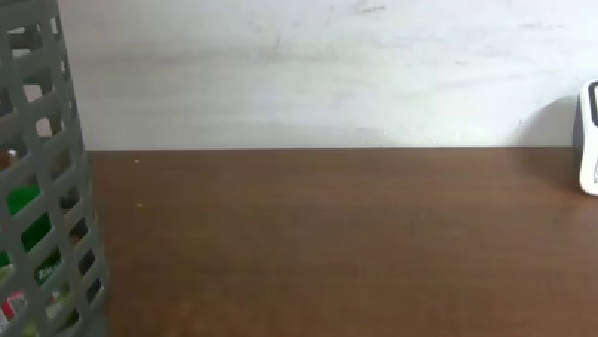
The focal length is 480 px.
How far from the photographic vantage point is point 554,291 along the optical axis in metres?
0.351

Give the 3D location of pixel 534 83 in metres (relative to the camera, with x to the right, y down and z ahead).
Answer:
(0.283, -0.102, 0.563)

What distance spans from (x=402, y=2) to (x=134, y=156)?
407 mm

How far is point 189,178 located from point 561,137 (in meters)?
0.466

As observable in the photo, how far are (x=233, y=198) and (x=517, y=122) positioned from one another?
1.178 ft

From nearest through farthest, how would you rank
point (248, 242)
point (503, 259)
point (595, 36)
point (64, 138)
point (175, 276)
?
point (64, 138) < point (503, 259) < point (175, 276) < point (248, 242) < point (595, 36)

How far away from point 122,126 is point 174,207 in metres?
0.220

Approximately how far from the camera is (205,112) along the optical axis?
26.23 inches

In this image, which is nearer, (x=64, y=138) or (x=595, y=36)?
(x=64, y=138)

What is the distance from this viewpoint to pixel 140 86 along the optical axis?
669mm

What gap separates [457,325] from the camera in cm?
33.0

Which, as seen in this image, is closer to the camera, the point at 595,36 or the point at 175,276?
the point at 175,276

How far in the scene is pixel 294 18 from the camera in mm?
590

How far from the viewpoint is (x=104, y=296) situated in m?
0.351

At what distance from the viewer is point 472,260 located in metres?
0.397

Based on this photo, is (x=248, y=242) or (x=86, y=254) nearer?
(x=86, y=254)

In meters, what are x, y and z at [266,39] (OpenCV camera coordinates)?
(-0.038, -0.157, 0.607)

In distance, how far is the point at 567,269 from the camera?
37.2cm

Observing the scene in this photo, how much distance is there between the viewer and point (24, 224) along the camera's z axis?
0.842 feet

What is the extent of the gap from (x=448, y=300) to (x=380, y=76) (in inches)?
12.75

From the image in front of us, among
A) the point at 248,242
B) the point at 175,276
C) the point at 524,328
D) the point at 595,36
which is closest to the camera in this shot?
the point at 524,328

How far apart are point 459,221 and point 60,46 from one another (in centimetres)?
35.5

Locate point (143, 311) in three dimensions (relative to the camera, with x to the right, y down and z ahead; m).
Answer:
(-0.122, 0.113, 0.385)
